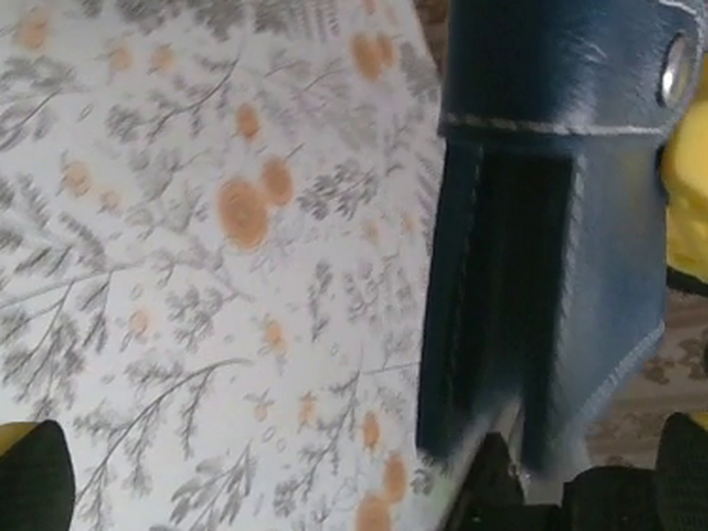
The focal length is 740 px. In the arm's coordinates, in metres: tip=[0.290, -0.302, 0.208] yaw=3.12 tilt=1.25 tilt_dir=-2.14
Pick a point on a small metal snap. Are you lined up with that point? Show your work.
Small metal snap: pixel (676, 68)
Spot straight below the gripper: left of the picture
Offset right in the picture ≈ 0.024 m
Offset up in the picture ≈ 0.056 m
Picture right, in the arm's axes = (cos(yaw), sin(yaw)) = (cos(3.12), sin(3.12)) = (-1.000, 0.022)
Picture up, in the arm's axes = (-sin(yaw), cos(yaw)) = (-0.022, -1.000)
Move = offset right × picture right + offset up × picture up = 0.024 × (-1.000, 0.022) + 0.056 × (-0.022, -1.000) = (-0.025, -0.055) m
Target = tip + move = (0.290, -0.302) + (-0.025, -0.055) = (0.265, -0.357) m
Distance to move = √((-0.025)² + (-0.055)²) = 0.060 m
Lined up (within 0.02 m)? 0.060 ≥ 0.02, so no
